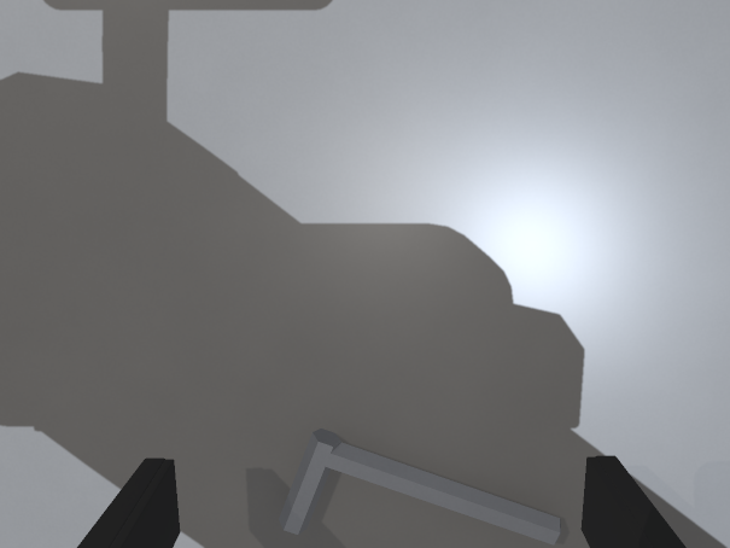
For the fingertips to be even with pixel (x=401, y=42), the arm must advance 3.1cm.
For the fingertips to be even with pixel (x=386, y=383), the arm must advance 3.0cm.
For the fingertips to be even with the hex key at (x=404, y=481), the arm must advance 2.2cm.
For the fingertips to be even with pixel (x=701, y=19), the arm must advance 3.0cm.
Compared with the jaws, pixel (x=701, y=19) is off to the right.
